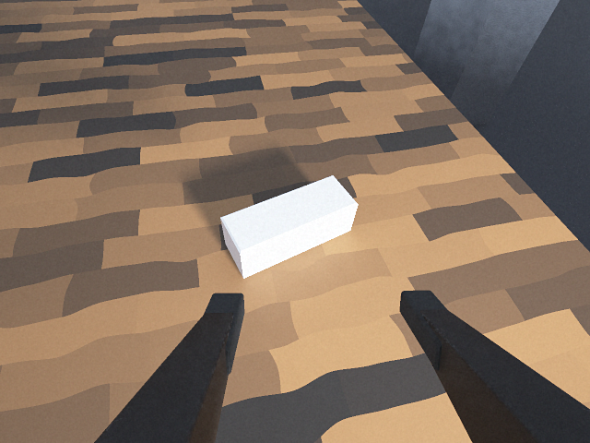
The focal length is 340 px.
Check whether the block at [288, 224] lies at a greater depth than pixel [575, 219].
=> nope
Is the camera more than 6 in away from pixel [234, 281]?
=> yep
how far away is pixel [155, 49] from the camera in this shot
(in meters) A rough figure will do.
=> 0.38 m
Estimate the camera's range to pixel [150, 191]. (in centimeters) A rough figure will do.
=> 25 cm
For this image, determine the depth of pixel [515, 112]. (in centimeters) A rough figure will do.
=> 204 cm
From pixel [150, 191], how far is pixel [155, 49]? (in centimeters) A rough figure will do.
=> 22 cm
